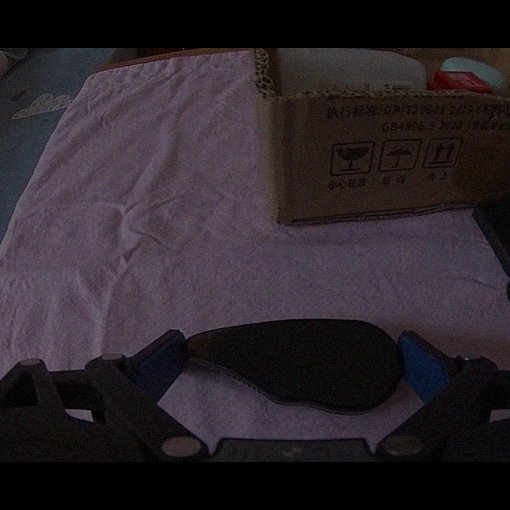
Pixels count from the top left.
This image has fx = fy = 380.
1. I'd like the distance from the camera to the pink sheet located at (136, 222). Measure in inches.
8.1 inches.
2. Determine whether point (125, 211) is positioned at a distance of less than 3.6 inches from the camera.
No.
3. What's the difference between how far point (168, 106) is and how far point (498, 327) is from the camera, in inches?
5.3 inches.
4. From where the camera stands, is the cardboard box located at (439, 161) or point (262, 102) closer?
Point (262, 102).
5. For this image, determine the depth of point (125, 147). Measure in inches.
10.1 inches.
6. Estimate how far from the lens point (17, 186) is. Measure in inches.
14.8 inches.
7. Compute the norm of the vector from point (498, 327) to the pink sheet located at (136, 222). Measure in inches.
7.8 inches.
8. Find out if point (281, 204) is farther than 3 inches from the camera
Yes.
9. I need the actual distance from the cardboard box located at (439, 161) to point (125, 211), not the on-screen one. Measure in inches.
6.8 inches.
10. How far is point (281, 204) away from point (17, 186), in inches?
14.1 inches.
